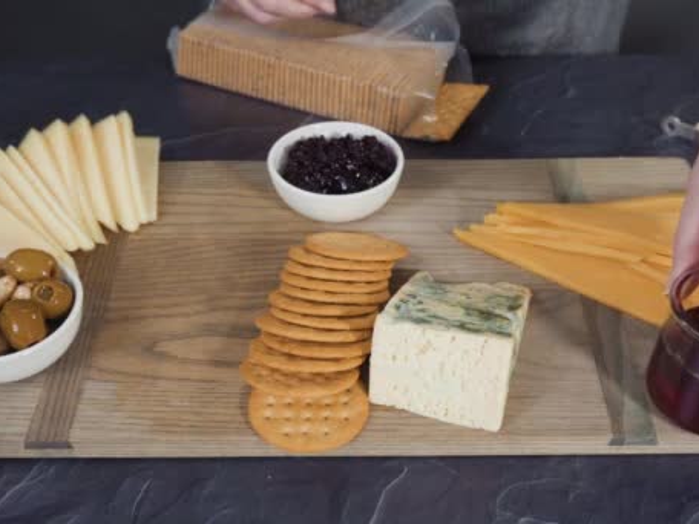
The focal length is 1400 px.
true width of the blue cheese wedge at (448, 350): 3.6 inches
camera depth of the blue cheese wedge at (448, 350): 28.8 inches
the white ceramic bowl at (9, 360) distance from lens: 29.3 inches
